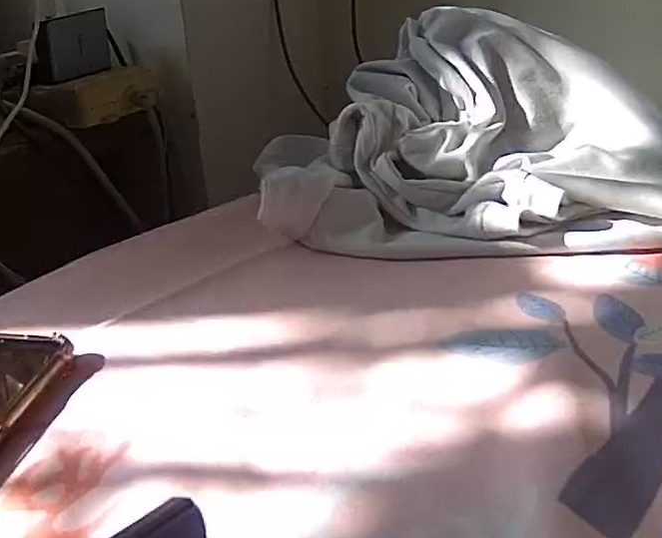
- more distant of the point at (202, 430) / the point at (573, 256): The point at (573, 256).
- the point at (588, 220) range from camera: 0.34 m.
- the point at (224, 16) vs the point at (644, 462) closest: The point at (644, 462).
- d(the point at (202, 430), the point at (624, 157)): 0.25 m.
- farther from viewpoint the point at (502, 457) vs the point at (624, 157): The point at (624, 157).
- d(the point at (224, 16), the point at (644, 462)): 0.58 m.
